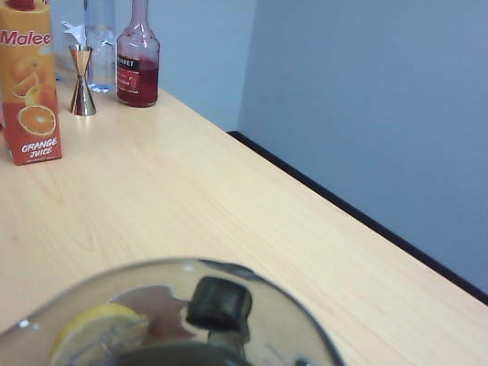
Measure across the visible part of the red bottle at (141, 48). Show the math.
True size ≈ 8.5 cm
Edges: (117, 48), (159, 49)
Apparent size = √((159 - 117)² + (49 - 48)²) = 42 px
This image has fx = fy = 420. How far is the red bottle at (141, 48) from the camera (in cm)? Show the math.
Depth = focal length · true size / apparent size = 420 · 8.5 / 42 = 85.0 cm
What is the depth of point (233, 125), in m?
2.539
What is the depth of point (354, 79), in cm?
177.5
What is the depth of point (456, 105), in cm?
145.5
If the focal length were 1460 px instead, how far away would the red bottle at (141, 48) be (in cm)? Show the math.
Depth = focal length · true size / apparent size = 1460 · 8.5 / 42 = 295.5 cm
